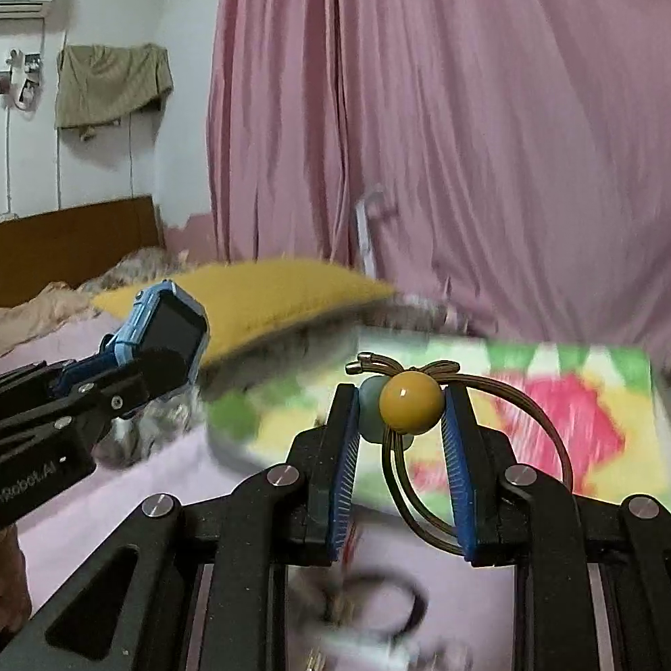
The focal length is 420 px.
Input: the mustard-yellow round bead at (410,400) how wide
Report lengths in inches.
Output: 0.7 inches
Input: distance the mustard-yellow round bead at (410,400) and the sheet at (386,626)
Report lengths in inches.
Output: 5.8 inches
